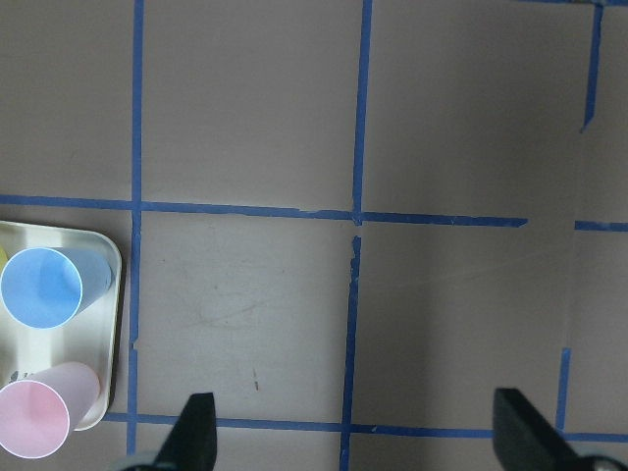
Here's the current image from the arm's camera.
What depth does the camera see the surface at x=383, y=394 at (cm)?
About 51.2 centimeters.
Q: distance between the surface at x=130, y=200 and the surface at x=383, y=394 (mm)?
About 353 millimeters.
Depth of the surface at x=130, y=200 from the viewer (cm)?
About 49.4 centimeters.
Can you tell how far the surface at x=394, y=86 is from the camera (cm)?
About 48.4 centimeters.
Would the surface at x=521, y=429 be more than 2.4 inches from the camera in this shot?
Yes.
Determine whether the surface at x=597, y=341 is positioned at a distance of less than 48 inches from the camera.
Yes.
